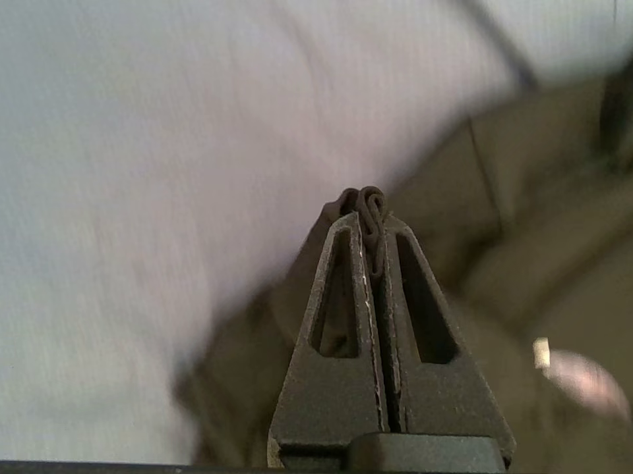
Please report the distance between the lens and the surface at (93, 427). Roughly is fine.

20 centimetres

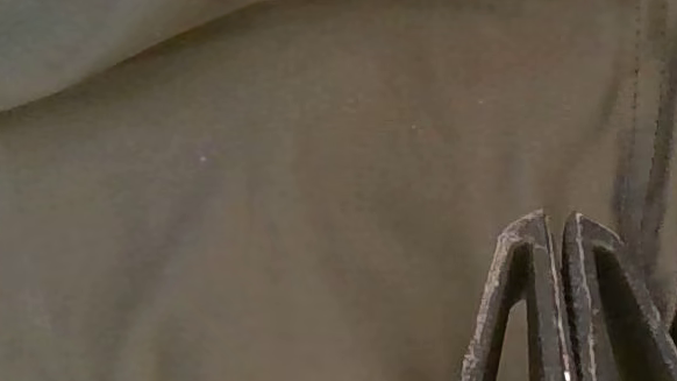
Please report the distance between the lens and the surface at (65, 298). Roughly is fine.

23 centimetres

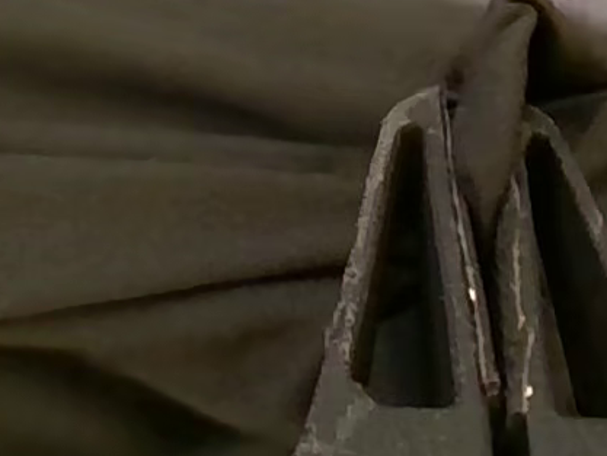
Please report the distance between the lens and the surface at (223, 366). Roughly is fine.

16 centimetres

